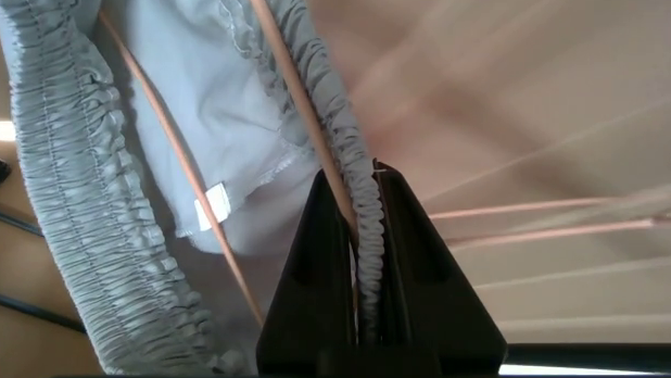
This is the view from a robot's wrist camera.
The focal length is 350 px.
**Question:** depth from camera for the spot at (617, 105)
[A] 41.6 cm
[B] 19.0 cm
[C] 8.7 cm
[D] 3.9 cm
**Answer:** A

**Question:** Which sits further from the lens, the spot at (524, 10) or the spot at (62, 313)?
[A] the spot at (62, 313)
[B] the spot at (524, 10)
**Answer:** A

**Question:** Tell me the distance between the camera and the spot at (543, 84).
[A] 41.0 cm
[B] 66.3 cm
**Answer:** A

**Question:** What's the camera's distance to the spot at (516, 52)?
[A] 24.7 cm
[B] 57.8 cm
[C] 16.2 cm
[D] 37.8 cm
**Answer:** D

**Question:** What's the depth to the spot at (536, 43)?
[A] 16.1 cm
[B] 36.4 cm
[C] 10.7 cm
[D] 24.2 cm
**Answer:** B

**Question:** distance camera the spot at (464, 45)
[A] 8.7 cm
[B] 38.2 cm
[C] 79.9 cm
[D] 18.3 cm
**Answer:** B

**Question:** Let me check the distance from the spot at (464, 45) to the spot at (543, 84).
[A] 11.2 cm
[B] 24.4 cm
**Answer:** A

